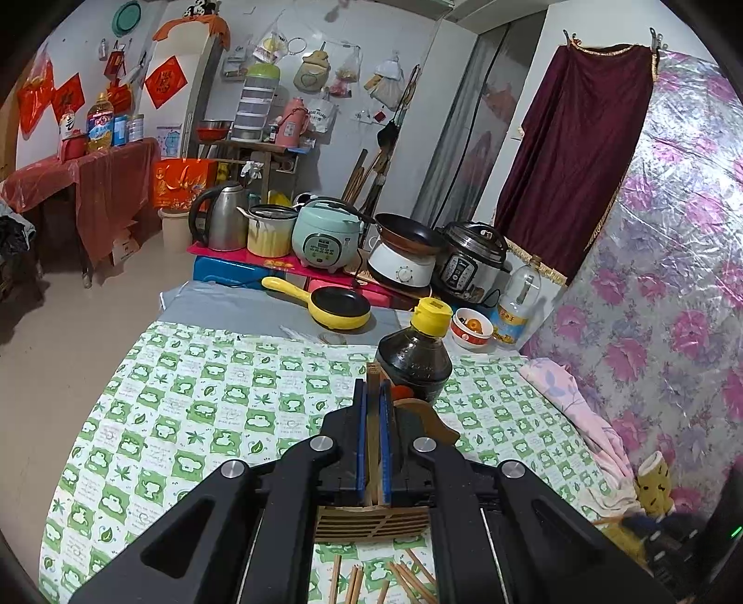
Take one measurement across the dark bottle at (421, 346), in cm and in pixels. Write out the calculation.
Physical size ≈ 6.1 cm
Edges: (403, 328), (450, 374)
Size in pixels = √((450 - 403)² + (374 - 328)²) = 66 px
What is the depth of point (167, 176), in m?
1.313
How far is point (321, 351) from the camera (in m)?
0.573
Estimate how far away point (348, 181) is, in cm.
219.8
